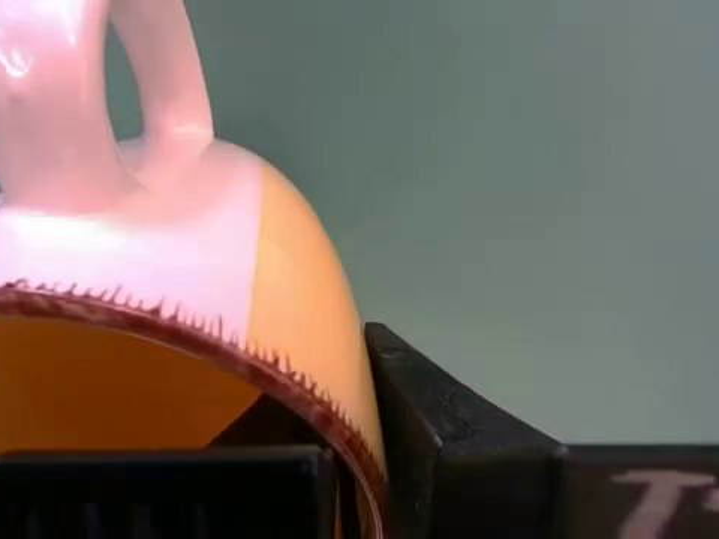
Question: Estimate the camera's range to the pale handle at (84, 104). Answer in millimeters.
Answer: approximately 54 mm

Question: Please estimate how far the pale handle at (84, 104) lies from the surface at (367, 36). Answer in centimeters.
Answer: approximately 12.5 cm

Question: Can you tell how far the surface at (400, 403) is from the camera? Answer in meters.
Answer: approximately 0.075 m

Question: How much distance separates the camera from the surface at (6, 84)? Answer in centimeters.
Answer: approximately 4.9 cm

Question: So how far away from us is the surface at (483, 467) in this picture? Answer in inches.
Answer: approximately 2.0 in

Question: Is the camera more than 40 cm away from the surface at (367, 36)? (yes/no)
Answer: no

